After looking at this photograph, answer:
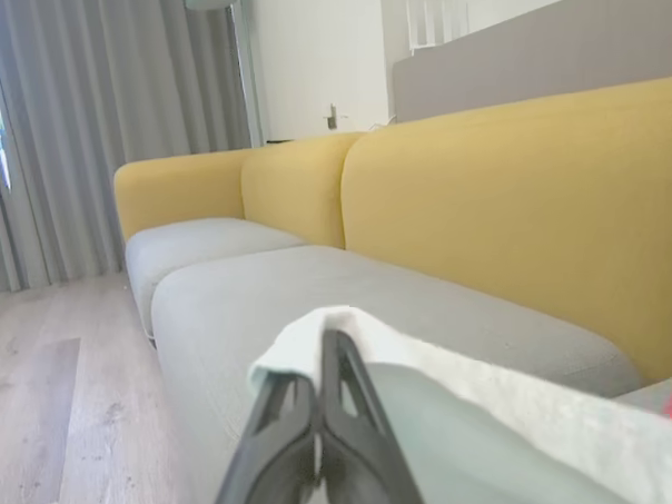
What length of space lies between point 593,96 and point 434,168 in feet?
1.219

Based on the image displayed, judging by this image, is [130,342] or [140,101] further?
[140,101]

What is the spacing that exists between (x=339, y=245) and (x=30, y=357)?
1231mm

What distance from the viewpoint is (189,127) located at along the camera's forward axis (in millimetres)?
3515

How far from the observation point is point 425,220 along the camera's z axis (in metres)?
1.243

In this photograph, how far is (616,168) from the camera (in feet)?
2.542

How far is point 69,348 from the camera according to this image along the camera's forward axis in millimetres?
1993

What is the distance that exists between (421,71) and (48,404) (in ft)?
4.929

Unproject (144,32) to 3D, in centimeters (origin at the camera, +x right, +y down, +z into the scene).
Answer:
(-116.2, -132.3, 335.0)

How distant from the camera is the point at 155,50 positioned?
338.5 centimetres

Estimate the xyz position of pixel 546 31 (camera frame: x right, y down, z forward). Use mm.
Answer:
(463, -484, 1254)

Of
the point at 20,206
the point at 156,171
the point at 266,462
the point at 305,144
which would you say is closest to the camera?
the point at 266,462

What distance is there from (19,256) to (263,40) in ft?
6.302

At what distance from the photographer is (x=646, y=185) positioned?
733 mm

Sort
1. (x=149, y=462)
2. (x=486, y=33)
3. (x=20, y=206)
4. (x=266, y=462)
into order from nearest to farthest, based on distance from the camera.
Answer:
(x=266, y=462) < (x=149, y=462) < (x=486, y=33) < (x=20, y=206)

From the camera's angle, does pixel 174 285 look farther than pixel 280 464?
Yes

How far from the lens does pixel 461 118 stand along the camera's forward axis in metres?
1.186

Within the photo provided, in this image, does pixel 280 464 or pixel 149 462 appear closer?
pixel 280 464

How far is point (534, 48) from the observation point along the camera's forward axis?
1.297 metres

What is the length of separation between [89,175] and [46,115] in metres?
0.408

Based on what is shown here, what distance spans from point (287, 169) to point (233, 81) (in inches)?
70.51

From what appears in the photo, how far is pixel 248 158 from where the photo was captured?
2.582 meters

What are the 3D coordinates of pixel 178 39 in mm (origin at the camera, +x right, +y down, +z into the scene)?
(-974, -1309, 3432)
